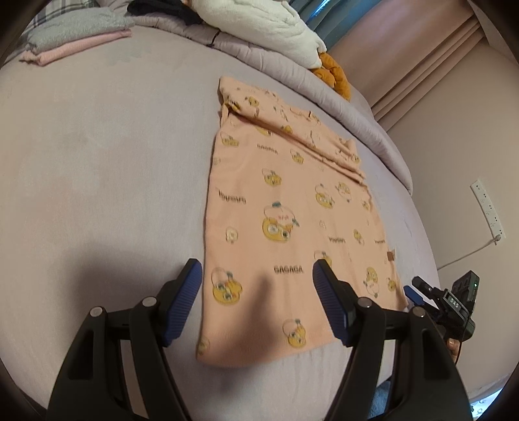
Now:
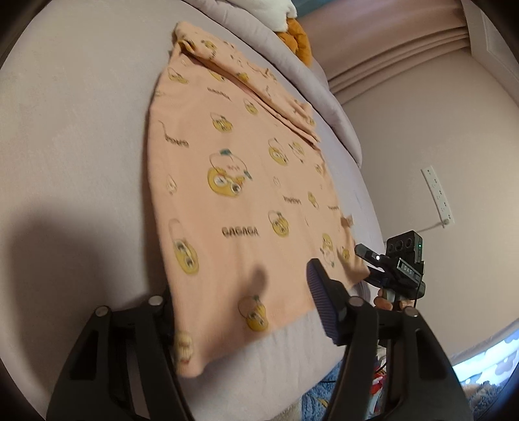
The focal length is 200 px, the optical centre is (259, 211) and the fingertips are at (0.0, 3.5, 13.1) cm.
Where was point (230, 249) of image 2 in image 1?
[279, 283]
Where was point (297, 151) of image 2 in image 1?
[344, 191]
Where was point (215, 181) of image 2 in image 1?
[268, 229]
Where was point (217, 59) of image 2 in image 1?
[261, 116]
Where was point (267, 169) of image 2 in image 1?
[313, 214]
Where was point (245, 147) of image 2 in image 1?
[293, 197]
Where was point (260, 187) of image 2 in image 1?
[306, 231]
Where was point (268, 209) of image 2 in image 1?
[314, 249]
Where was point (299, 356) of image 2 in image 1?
[332, 373]
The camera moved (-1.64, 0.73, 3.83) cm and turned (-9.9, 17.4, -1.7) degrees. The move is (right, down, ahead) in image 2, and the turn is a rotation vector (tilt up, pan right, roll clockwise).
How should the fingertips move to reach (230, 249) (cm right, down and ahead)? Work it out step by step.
In image 1: (279, 283)
Lens distortion: too large to triangulate
Depth ≈ 13.5 cm
Right of the camera = (x - centre x) · depth / focal length = (230 - 259) · 13.5 / 200 = -2.0 cm
Down from the camera = (y - centre y) · depth / focal length = (249 - 211) · 13.5 / 200 = 2.6 cm
Offset = (right, down, depth) - fingertips = (-2.0, 2.6, 13.5) - (0.0, 3.5, 13.1) = (-2.0, -0.9, 0.4) cm
Would closing now pinch that exact spot? maybe
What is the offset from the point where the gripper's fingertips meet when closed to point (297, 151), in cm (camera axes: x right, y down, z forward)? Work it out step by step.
In image 1: (344, 191)
Lens distortion: too large to triangulate
Depth ≈ 32.3 cm
Right of the camera ≈ 6.4 cm
Down from the camera ≈ -10.2 cm
Offset = (right, down, depth) - fingertips = (6.4, -10.2, 32.3) - (0.0, 3.5, 13.1) = (6.4, -13.7, 19.2) cm
Would closing now pinch that exact spot? no
